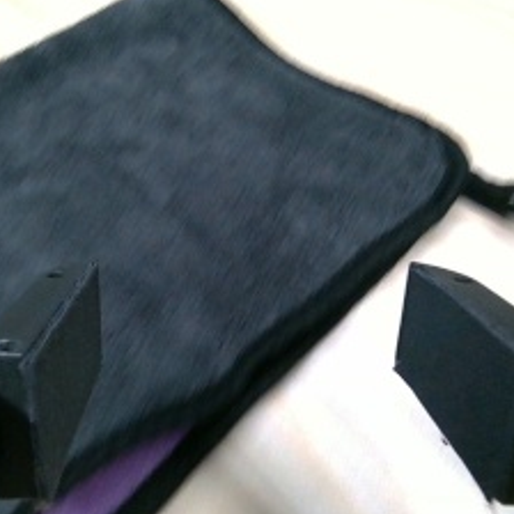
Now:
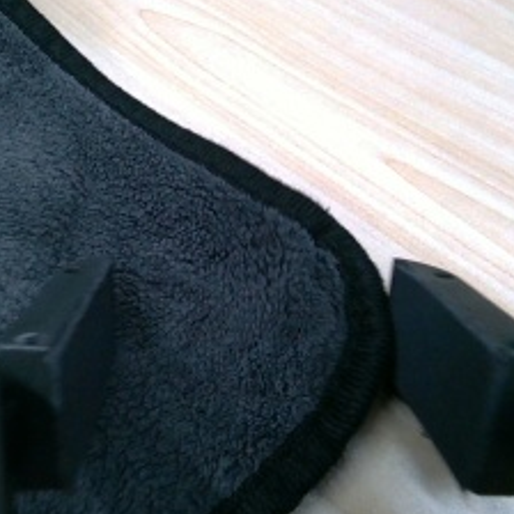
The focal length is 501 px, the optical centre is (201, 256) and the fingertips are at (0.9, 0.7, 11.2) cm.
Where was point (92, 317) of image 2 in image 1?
[335, 121]
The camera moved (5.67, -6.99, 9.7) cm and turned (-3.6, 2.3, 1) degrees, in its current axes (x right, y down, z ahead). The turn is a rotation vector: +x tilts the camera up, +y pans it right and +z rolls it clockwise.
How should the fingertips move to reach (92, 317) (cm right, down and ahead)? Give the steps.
In image 1: (335, 121)
Lens distortion: small
Without the rotation = (335, 121) rotated by (3.6, -2.3, -1) degrees = (313, 86)
Disparity in y = 86 - 317 = -231 px
Pixels from centre = 86 - 256 = -170 px
Depth = (focal length * move down - pixels from centre * move ahead) / disparity = (501 * (-6.99) - (-170) * 9.7) / (-231) = (-3501.99 - (-1649)) / (-231) = -1852.99 / (-231) = 8.0 cm
Right of the camera = (x - centre x) * depth / focal length = (92 - 201) * 8.0 / 501 = -1.7 cm
Down from the camera = (y - centre y) * depth / focal length = (317 - 256) * 8.0 / 501 = 1.0 cm
From the fingertips = (right, down, depth) - fingertips = (-1.7, 1.0, 8.0) - (0.9, 0.7, 11.2) = (-2.6, 0.3, -3.2) cm
If I closed now, would that point be between the fingertips? maybe
